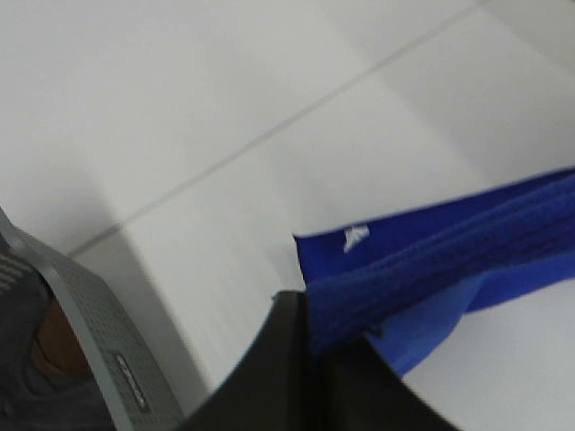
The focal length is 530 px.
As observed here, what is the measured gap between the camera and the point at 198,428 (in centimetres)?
7.0

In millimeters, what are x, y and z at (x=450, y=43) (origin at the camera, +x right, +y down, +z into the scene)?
(199, -211, 634)

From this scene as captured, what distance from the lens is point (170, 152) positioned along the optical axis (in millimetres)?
639

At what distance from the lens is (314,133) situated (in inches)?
24.25

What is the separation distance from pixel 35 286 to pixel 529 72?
1.898ft

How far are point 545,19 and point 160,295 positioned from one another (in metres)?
0.549

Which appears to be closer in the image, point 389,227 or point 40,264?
point 40,264

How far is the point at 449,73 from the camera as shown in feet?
2.027

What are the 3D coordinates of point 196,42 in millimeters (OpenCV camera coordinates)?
(-121, -231, 701)

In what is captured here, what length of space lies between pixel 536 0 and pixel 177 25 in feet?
1.522

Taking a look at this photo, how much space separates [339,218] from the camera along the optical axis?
56.8cm

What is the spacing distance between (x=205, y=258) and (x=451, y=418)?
288 mm

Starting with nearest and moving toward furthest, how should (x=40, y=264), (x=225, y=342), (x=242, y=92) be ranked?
(x=40, y=264) → (x=225, y=342) → (x=242, y=92)

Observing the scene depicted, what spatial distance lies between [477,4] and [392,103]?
0.574ft

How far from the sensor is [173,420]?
0.468 meters

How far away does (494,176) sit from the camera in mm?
557

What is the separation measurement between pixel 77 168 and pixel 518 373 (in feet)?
1.748

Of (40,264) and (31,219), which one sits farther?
(31,219)

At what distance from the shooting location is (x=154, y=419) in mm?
422

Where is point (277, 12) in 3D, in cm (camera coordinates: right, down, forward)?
(-1.3, -27.2, 69.9)

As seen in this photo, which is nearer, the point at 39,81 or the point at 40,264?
the point at 40,264

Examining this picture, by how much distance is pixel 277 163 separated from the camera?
60.8cm

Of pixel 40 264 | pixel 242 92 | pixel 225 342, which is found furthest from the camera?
pixel 242 92
